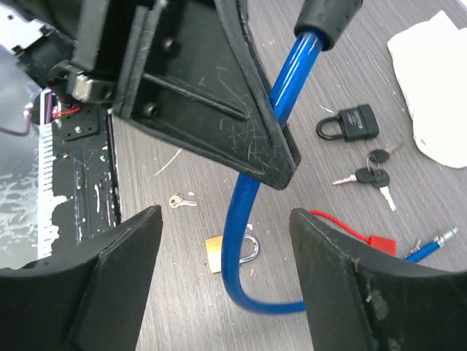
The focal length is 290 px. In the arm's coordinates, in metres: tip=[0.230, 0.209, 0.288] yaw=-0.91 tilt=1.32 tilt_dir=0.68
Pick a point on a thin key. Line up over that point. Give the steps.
Thin key: pixel (380, 155)
Spot straight below the gripper: (226, 216)
Offset right in the picture ≈ 0.217 m
Offset up in the picture ≈ 0.171 m
Picture right, in the arm's axes = (cos(yaw), sin(yaw)) = (cos(-0.91), sin(-0.91)) = (0.614, -0.790)
Picture up, in the arm's axes = (-sin(yaw), cos(yaw)) = (0.790, 0.614)
Move = offset right × picture right + offset up × picture up = 0.217 × (0.614, -0.790) + 0.171 × (0.790, 0.614) = (0.268, -0.066) m
New position = tip + move = (0.230, 0.209) + (0.268, -0.066) = (0.498, 0.143) m
Length of the move = √(0.268² + (-0.066)²) = 0.276 m
Lined up before the move (within 0.02 m)? 0.276 ≥ 0.02, so no
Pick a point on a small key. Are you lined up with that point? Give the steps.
Small key: pixel (381, 183)
Spot straight below the gripper: (226, 216)
Offset right in the picture ≈ 0.211 m
Offset up in the picture ≈ 0.128 m
Picture right, in the arm's axes = (cos(yaw), sin(yaw)) = (cos(-0.91), sin(-0.91)) = (0.614, -0.790)
Picture up, in the arm's axes = (-sin(yaw), cos(yaw)) = (0.790, 0.614)
Move = offset right × picture right + offset up × picture up = 0.211 × (0.614, -0.790) + 0.128 × (0.790, 0.614) = (0.231, -0.088) m
New position = tip + move = (0.230, 0.209) + (0.231, -0.088) = (0.461, 0.121) m
Length of the move = √(0.231² + (-0.088)²) = 0.247 m
Lined up (within 0.02 m)? 0.247 ≥ 0.02, so no
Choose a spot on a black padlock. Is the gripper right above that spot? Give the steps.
Black padlock: pixel (357, 122)
Spot straight below the gripper: (226, 216)
Offset right in the picture ≈ 0.186 m
Offset up in the picture ≈ 0.221 m
Picture right, in the arm's axes = (cos(yaw), sin(yaw)) = (cos(-0.91), sin(-0.91)) = (0.614, -0.790)
Picture up, in the arm's axes = (-sin(yaw), cos(yaw)) = (0.790, 0.614)
Move = offset right × picture right + offset up × picture up = 0.186 × (0.614, -0.790) + 0.221 × (0.790, 0.614) = (0.289, -0.011) m
New position = tip + move = (0.230, 0.209) + (0.289, -0.011) = (0.519, 0.198) m
Length of the move = √(0.289² + (-0.011)²) = 0.289 m
Lined up (within 0.02 m)? 0.289 ≥ 0.02, so no
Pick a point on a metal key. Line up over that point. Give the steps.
Metal key: pixel (176, 201)
Spot straight below the gripper: (226, 216)
Offset right in the picture ≈ -0.100 m
Offset up in the picture ≈ 0.114 m
Picture right, in the arm's axes = (cos(yaw), sin(yaw)) = (cos(-0.91), sin(-0.91)) = (0.614, -0.790)
Picture up, in the arm's axes = (-sin(yaw), cos(yaw)) = (0.790, 0.614)
Move = offset right × picture right + offset up × picture up = -0.100 × (0.614, -0.790) + 0.114 × (0.790, 0.614) = (0.029, 0.149) m
New position = tip + move = (0.230, 0.209) + (0.029, 0.149) = (0.259, 0.358) m
Length of the move = √(0.029² + 0.149²) = 0.152 m
Lined up before the move (within 0.02 m)? 0.152 ≥ 0.02, so no
